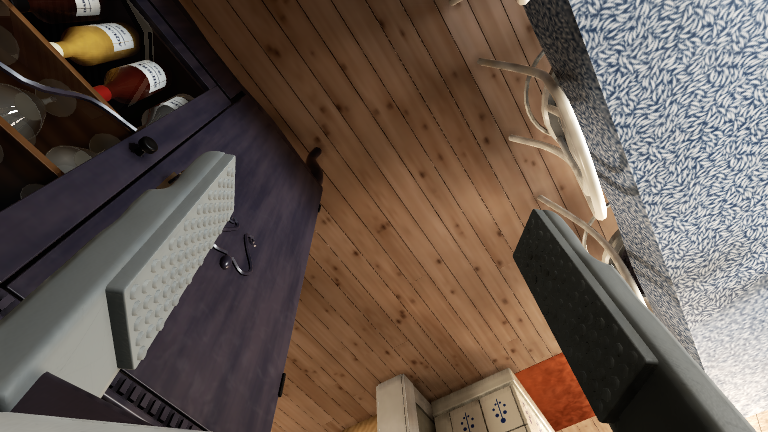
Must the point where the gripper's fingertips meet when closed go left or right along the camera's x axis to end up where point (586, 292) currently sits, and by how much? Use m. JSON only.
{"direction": "right", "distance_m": 0.054}

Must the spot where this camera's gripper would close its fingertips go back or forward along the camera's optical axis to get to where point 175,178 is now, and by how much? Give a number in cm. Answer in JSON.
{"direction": "forward", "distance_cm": 52.1}

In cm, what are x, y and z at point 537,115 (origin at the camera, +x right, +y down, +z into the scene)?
(64.6, -42.3, 171.1)

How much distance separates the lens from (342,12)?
149.7 cm

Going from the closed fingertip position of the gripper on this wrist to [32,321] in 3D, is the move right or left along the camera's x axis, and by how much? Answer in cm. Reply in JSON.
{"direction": "left", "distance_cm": 5.5}

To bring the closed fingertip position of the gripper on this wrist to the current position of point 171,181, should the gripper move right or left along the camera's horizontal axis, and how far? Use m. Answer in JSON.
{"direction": "left", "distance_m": 0.355}

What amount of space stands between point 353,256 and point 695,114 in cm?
143.7

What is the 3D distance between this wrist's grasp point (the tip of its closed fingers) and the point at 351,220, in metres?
1.767

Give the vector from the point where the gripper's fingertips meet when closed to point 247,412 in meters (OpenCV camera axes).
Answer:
(-0.194, 0.281, 0.431)

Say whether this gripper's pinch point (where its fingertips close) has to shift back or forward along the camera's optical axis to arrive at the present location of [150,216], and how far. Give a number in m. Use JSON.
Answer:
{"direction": "back", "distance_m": 0.052}

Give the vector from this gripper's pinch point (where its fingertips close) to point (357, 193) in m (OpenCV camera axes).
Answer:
(-0.120, -0.100, 1.697)

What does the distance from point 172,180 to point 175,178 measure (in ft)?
0.049

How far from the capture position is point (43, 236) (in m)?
0.450

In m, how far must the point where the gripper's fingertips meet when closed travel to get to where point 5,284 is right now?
0.472

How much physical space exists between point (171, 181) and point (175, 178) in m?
0.017

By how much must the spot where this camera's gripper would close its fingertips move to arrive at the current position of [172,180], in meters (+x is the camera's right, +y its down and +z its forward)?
(-0.352, -0.057, 0.531)

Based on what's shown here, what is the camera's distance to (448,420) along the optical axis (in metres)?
2.385

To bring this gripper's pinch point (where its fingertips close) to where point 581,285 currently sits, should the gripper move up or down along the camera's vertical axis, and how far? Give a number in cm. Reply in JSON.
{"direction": "down", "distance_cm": 2.1}

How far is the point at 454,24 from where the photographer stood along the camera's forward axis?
1.533 m
